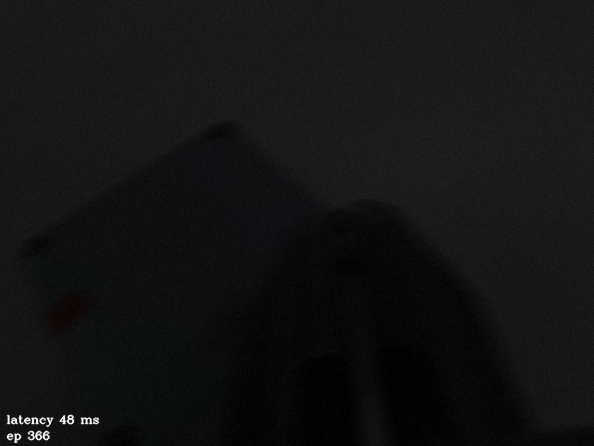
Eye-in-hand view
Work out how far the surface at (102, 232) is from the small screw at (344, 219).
The real-world distance between the surface at (102, 232) and the small screw at (344, 219) is approximately 0.068 m.
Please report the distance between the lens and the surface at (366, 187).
The surface at (366, 187) lies at roughly 0.196 m from the camera.
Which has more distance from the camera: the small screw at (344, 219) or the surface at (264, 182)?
Ranking the surface at (264, 182) and the small screw at (344, 219) by depth, the farther comes out as the surface at (264, 182).
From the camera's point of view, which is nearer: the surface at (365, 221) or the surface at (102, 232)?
Depth-wise, of the surface at (365, 221) and the surface at (102, 232), the nearer is the surface at (365, 221).
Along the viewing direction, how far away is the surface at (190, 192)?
The z-distance from the camera to the surface at (190, 192) is 0.140 m.
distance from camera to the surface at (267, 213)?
The depth of the surface at (267, 213) is 0.129 m.
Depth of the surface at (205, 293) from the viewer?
The distance from the camera to the surface at (205, 293) is 0.119 m.
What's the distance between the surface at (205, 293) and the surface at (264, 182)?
Measured in 3D, the distance from the surface at (205, 293) to the surface at (264, 182) is 0.034 m.
